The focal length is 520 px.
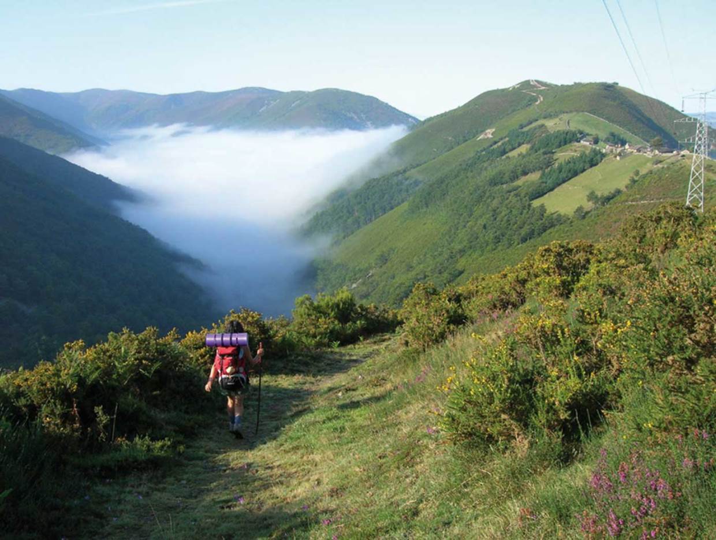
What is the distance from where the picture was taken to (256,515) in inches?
204

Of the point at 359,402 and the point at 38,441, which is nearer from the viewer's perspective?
the point at 38,441

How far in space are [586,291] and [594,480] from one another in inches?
181

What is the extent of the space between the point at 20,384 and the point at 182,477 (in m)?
2.55

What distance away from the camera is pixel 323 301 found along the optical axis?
18.8m

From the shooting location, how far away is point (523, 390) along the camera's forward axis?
4.83 metres

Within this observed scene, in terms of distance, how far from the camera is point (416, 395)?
7258 millimetres

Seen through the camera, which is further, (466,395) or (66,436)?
(66,436)

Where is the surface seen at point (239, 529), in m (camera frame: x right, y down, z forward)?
(-1.11, 2.43, 4.91)

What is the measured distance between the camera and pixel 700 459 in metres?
3.06

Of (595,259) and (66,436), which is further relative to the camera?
(595,259)

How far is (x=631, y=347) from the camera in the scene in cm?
437

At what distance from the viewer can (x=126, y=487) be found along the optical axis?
6.00 meters

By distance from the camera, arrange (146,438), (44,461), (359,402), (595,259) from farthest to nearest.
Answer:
(595,259), (359,402), (146,438), (44,461)

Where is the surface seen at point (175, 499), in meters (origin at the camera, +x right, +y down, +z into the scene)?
(-2.01, 2.54, 5.79)

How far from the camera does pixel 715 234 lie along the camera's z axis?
923 cm

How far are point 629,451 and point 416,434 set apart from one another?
267 cm

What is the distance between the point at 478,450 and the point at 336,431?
121 inches

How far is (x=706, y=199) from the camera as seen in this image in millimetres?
63562

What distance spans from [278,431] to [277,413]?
1.20 metres

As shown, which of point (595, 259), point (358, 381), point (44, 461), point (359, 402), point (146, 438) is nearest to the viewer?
point (44, 461)

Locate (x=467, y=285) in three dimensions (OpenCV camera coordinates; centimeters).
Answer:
(359, 51, 1712)

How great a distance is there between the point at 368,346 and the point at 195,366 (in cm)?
719
